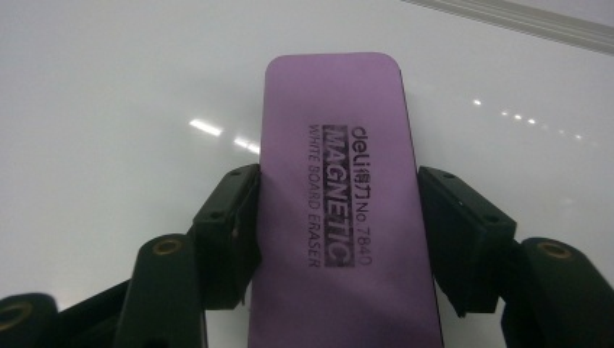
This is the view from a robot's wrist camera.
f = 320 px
Which one's nearer, the spot at x=235, y=161 or the purple magnetic whiteboard eraser at x=341, y=180?
Answer: the purple magnetic whiteboard eraser at x=341, y=180
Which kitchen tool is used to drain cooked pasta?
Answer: A colander
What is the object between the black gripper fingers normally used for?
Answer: Wiping a whiteboard clean
Quick one: depth of the spot at x=236, y=171, in metres?
Answer: roughly 0.092m
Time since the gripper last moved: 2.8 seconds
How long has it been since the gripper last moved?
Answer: It has been 2.8 seconds since the gripper last moved.
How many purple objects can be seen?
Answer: There is one purple object.
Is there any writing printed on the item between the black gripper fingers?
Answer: Yes, there is writing printed on it.
